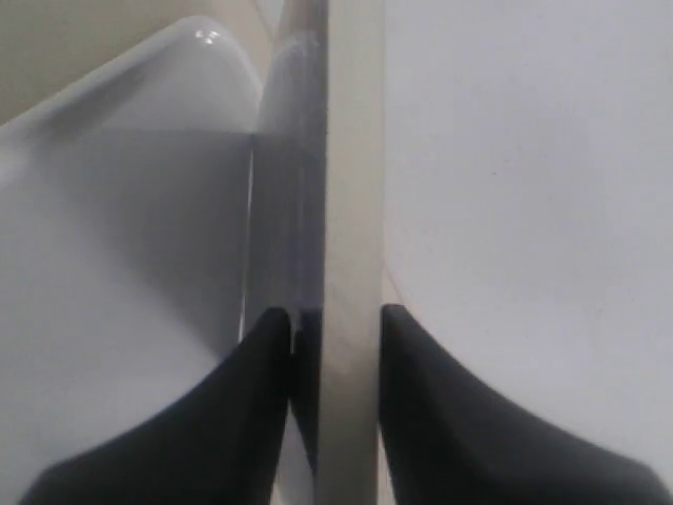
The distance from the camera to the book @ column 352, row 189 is 0.097 m.
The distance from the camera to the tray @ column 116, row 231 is 0.244 m.
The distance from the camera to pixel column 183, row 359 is 0.269 m.
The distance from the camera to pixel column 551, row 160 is 0.304 m.
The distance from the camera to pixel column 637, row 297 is 0.344 m.
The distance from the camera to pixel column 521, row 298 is 0.392 m.
